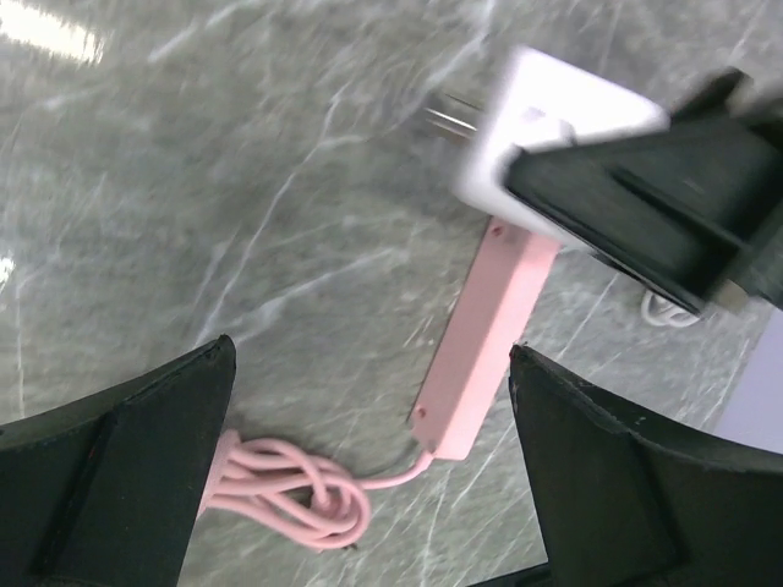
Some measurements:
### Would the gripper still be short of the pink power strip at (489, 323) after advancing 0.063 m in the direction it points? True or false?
true

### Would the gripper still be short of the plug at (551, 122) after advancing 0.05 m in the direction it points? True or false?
true

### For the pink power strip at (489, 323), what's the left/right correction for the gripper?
right 2.7 in

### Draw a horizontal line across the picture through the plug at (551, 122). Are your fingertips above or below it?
below

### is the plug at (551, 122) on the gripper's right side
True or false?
true

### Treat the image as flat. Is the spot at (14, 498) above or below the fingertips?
below

